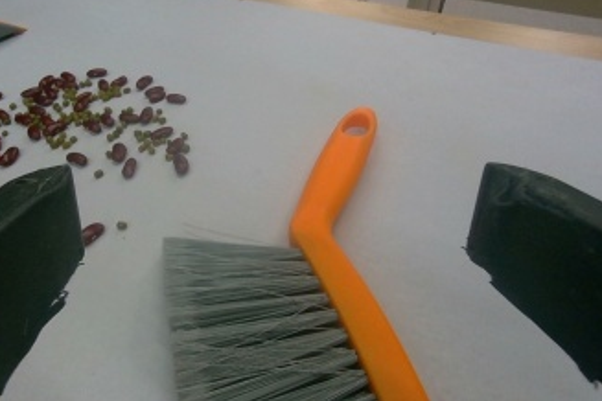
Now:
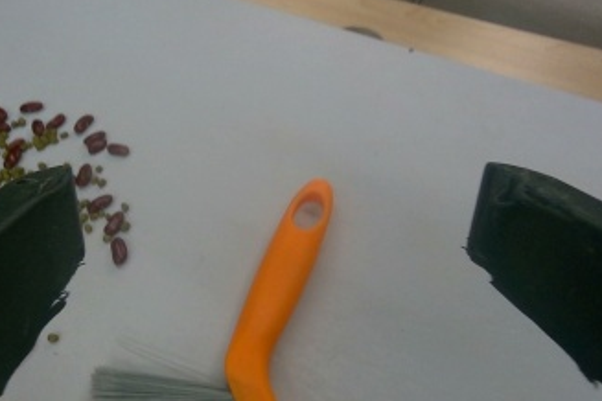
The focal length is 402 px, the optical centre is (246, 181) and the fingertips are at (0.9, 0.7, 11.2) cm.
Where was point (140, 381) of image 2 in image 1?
[209, 247]
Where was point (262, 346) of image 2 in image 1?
[327, 214]
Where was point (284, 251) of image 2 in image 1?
[339, 149]
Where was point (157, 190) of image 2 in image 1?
[213, 124]
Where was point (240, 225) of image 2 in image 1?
[292, 145]
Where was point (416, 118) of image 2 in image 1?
[446, 76]
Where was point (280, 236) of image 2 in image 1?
[333, 141]
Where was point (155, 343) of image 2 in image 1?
[219, 228]
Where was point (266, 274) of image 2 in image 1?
[322, 167]
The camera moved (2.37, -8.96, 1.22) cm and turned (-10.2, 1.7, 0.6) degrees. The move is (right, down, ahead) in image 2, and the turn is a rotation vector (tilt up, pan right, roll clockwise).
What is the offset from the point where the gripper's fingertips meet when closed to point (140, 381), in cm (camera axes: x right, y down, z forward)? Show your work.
Match in image 1: (209, 247)
Lens distortion: small
Corrected for the turn = (209, 247) rotated by (10.2, -1.7, -0.6) degrees = (198, 175)
Shift in y = 175 - 381 = -206 px
Pixels from centre = 175 - 181 = -6 px
Depth = (focal length * move down - pixels from centre * move ahead) / shift = (402 * (-8.96) - (-6) * 1.22) / (-206) = (-3601.92 - (-7.32)) / (-206) = -3594.6 / (-206) = 17.4 cm
Right of the camera = (x - centre x) * depth / focal length = (140 - 246) * 17.4 / 402 = -4.6 cm
Down from the camera = (y - centre y) * depth / focal length = (381 - 181) * 17.4 / 402 = 8.7 cm
Offset = (right, down, depth) - fingertips = (-4.6, 8.7, 17.4) - (0.9, 0.7, 11.2) = (-5.5, 8.0, 6.2) cm
Between the fingers? no
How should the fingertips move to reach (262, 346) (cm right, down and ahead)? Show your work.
Match in image 1: (327, 214)
Lens distortion: small
Corrected for the turn = (327, 214) rotated by (10.2, -1.7, -0.6) degrees = (315, 141)
Shift in y = 141 - 346 = -205 px
Pixels from centre = 141 - 181 = -40 px
Depth = (focal length * move down - pixels from centre * move ahead) / shift = (402 * (-8.96) - (-40) * 1.22) / (-205) = (-3601.92 - (-48.8)) / (-205) = -3553.12 / (-205) = 17.3 cm
Right of the camera = (x - centre x) * depth / focal length = (262 - 246) * 17.3 / 402 = 0.7 cm
Down from the camera = (y - centre y) * depth / focal length = (346 - 181) * 17.3 / 402 = 7.1 cm
Offset = (right, down, depth) - fingertips = (0.7, 7.1, 17.3) - (0.9, 0.7, 11.2) = (-0.2, 6.4, 6.1) cm
Between the fingers? no
